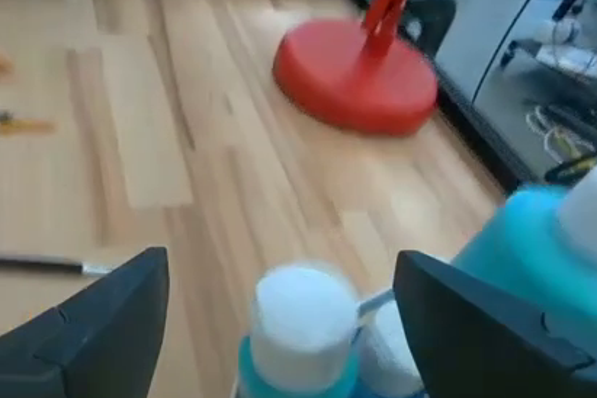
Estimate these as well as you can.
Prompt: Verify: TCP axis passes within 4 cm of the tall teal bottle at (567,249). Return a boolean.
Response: False

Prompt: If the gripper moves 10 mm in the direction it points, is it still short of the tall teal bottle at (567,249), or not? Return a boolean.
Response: True

